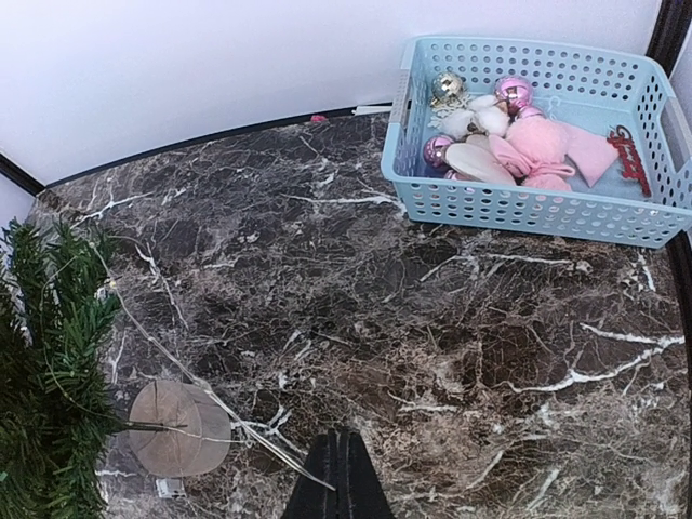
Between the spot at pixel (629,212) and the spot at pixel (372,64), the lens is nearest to the spot at pixel (629,212).
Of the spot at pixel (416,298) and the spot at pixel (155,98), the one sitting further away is the spot at pixel (155,98).
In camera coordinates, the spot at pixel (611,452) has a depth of 8.7 in.
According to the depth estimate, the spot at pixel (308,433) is 12.1 in from the camera.
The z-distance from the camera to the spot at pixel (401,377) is 12.0 in.
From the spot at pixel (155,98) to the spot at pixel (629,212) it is 23.6 in.
